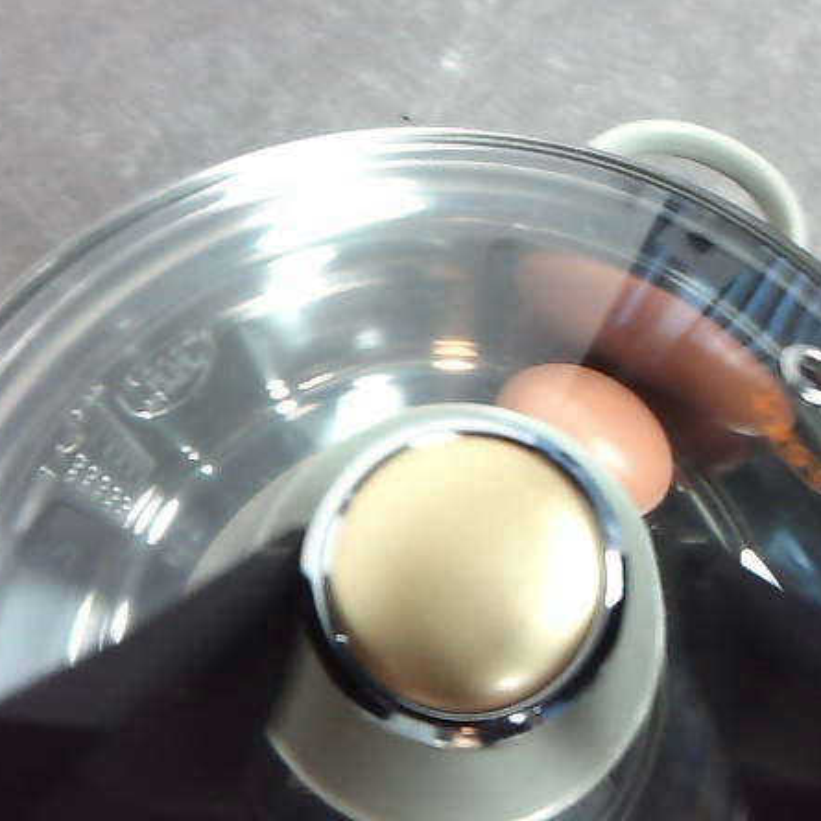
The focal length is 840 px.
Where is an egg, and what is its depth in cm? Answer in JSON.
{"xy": [594, 425], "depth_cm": 24.8}
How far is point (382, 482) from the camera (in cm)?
12.2
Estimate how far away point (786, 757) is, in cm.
9.4
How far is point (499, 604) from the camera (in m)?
0.116
